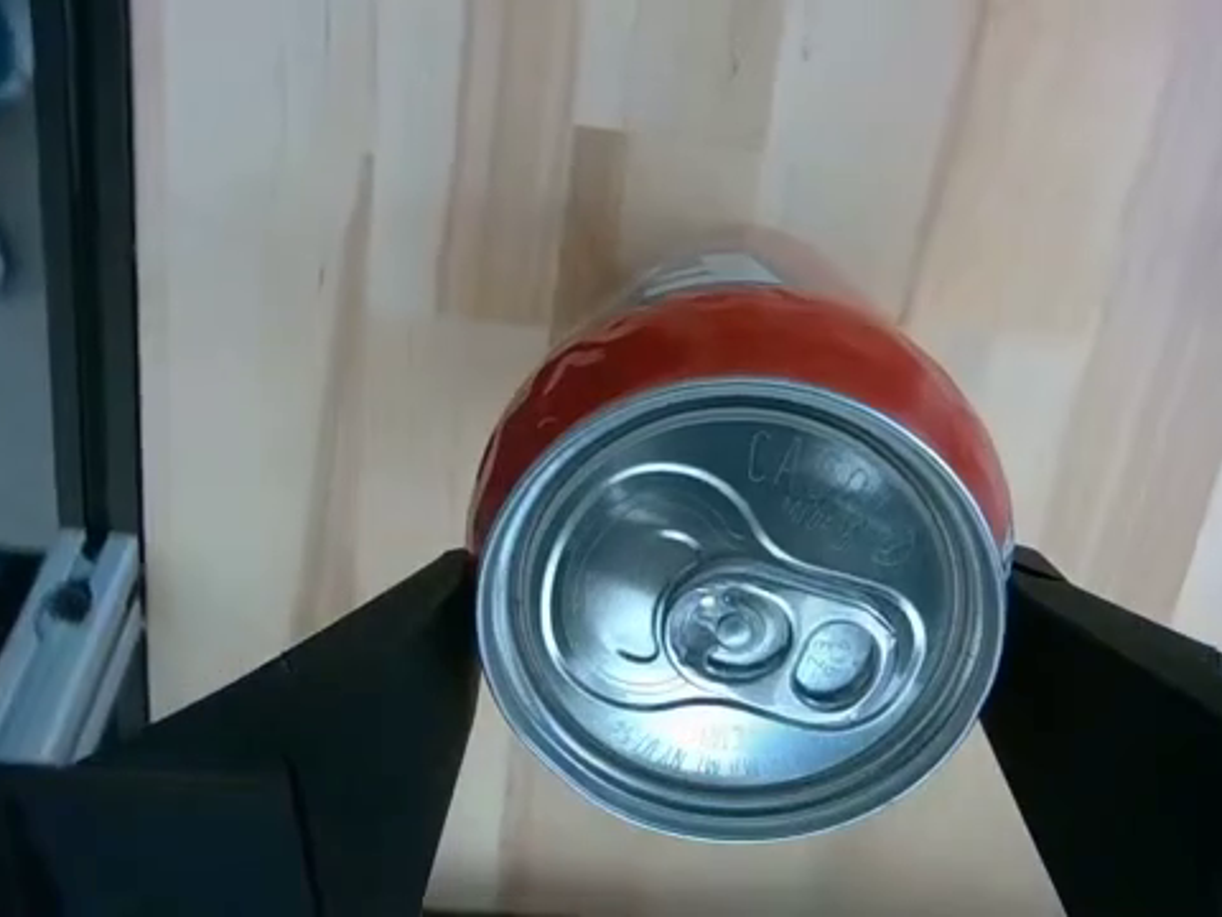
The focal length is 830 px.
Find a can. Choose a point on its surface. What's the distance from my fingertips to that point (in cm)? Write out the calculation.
Where the fingertips would meet: at (743, 598), depth ≈ 10.9 cm
Can: at (744, 508), depth ≈ 8.8 cm
Forward = object depth - fingertip depth = 8.8 - 10.9 = -2.1 cm
Right of the fingertips ≈ -0.2 cm
Down from the fingertips ≈ -1.3 cm
Total distance = √(forward² + right² + down²) = √((-2.1)² + (-0.2)² + (-1.3)²) = 2.5 cm
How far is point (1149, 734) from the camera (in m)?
0.072
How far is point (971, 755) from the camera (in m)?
0.234
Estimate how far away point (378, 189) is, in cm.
18.3
